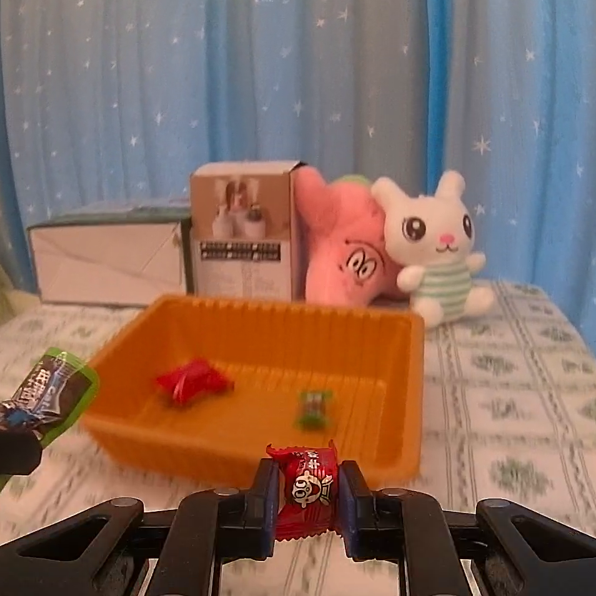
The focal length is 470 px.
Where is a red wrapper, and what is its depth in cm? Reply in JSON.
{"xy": [310, 470], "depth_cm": 13.4}
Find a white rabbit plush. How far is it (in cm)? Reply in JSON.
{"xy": [428, 230], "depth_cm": 51.9}
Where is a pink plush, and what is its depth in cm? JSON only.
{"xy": [352, 270], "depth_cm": 57.0}
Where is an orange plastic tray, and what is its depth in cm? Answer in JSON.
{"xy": [278, 352], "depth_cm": 46.8}
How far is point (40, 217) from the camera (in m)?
1.189
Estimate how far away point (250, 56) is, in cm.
75.1
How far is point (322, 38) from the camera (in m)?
0.685
